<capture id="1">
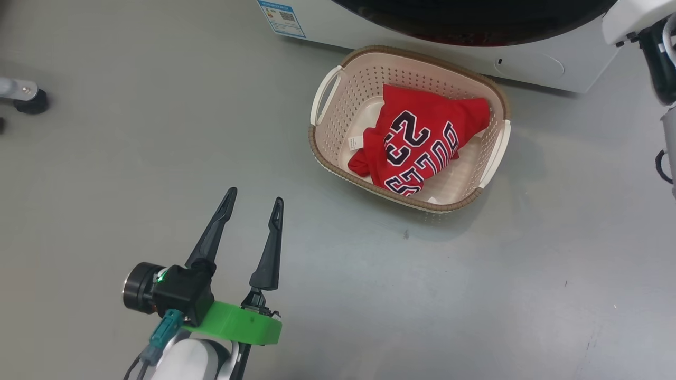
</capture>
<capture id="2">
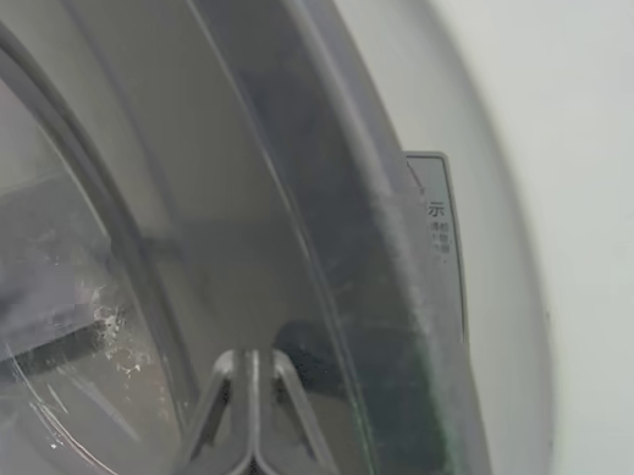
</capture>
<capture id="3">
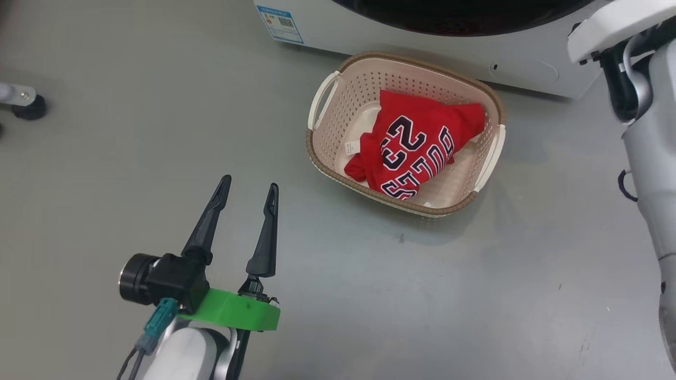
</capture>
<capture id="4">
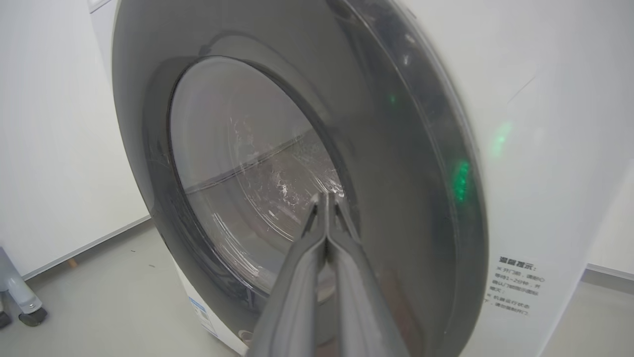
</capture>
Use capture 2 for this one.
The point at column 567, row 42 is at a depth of 0.150 m.
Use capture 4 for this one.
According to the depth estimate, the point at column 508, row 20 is 0.115 m from the camera.
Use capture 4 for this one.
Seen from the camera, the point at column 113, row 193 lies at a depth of 0.886 m.
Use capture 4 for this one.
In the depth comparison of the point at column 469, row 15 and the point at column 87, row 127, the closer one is the point at column 469, row 15.
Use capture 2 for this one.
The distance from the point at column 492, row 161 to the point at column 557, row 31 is 0.033 m.
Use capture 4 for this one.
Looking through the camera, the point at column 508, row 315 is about 0.168 m away.
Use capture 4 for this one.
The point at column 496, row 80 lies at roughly 0.129 m from the camera.
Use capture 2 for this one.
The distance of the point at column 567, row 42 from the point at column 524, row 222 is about 0.044 m.
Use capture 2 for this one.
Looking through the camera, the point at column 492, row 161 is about 0.170 m away.
